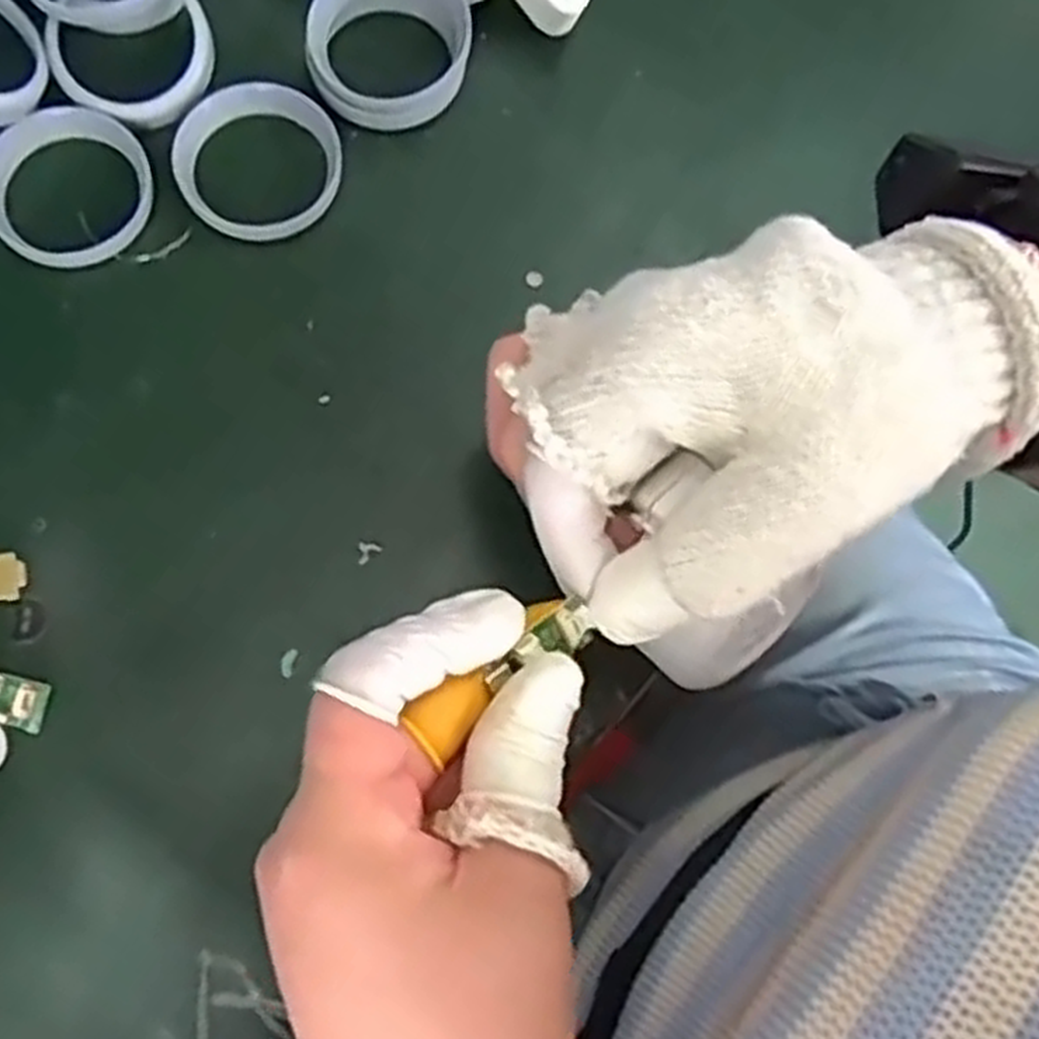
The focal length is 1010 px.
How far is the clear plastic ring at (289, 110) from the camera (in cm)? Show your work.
Endpoints: (170, 161), (342, 161)
True size ~ 6.3 cm
Apparent size = 342 - 170 = 172 px
Depth = focal length * true size / apparent size = 1010 * 6.3 / 172 = 37.0 cm
